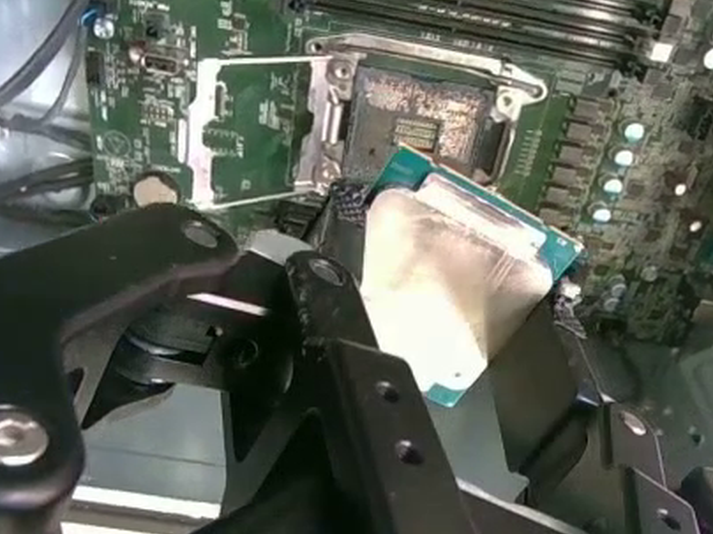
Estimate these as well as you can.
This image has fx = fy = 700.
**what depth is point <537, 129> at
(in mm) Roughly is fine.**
308 mm

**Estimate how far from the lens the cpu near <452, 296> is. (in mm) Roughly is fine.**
148 mm

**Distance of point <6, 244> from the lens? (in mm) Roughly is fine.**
355 mm

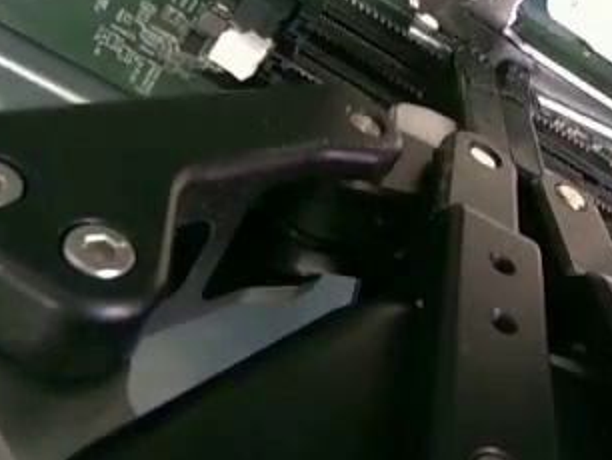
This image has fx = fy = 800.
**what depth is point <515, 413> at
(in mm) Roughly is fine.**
71 mm

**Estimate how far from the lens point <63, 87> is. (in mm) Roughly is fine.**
169 mm

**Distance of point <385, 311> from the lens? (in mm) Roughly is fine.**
87 mm

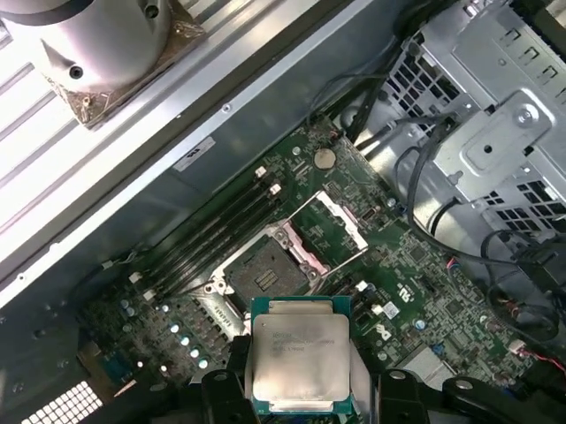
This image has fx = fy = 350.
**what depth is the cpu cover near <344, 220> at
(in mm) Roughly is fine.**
318 mm

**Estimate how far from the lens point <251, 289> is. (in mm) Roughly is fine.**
320 mm

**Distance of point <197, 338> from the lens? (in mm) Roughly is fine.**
321 mm

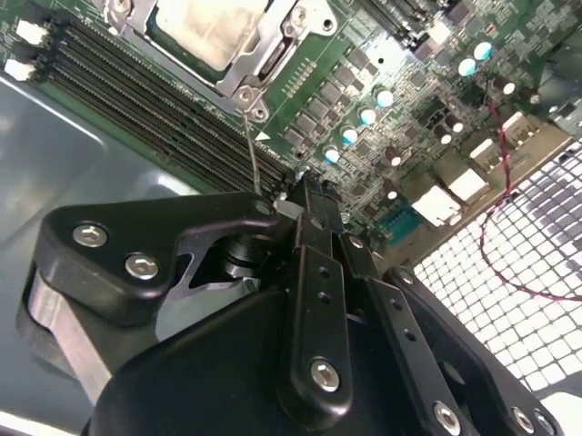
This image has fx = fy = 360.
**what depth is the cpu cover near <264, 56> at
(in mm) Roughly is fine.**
176 mm

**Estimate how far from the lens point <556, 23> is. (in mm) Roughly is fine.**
170 mm

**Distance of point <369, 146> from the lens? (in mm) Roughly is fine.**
206 mm

